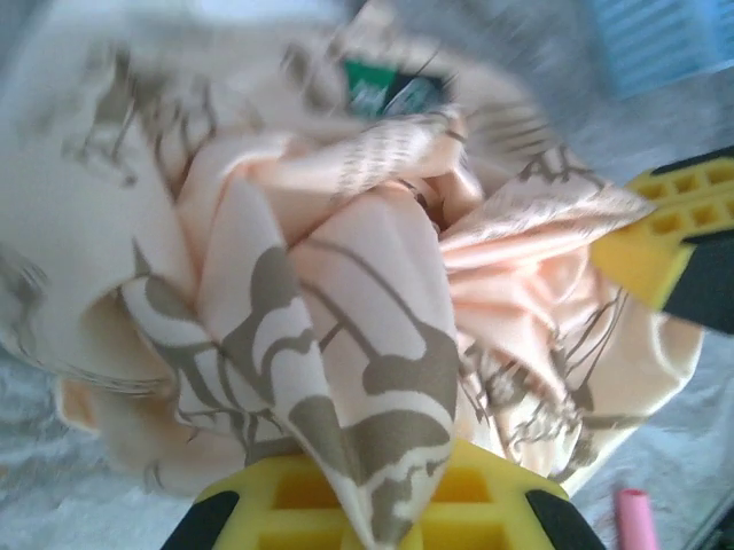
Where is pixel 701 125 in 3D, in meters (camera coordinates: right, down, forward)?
(0.401, -0.183, 0.543)

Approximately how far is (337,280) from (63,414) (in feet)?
0.469

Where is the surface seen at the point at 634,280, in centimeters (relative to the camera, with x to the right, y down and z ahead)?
(10.2, 0.2, 17.4)

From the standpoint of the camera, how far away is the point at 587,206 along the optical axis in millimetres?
161

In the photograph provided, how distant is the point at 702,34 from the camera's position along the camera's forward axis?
13.54 inches

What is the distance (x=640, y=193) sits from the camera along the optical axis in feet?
0.599

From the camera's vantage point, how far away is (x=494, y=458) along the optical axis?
72 mm

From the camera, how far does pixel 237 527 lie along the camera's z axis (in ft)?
0.182

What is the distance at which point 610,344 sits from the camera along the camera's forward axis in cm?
18.9

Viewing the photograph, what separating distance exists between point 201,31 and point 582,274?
20.4 centimetres

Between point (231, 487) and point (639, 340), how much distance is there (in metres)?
0.179

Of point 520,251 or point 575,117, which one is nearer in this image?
point 520,251

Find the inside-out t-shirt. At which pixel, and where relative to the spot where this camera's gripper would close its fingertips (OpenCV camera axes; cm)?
[344,332], offset (-0.6, -2.5, -1.1)

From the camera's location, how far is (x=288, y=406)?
0.234 ft

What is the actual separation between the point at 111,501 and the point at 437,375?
0.169 metres

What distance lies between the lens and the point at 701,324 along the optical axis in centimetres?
17.5

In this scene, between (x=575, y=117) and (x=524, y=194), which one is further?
(x=575, y=117)

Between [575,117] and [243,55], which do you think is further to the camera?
[575,117]
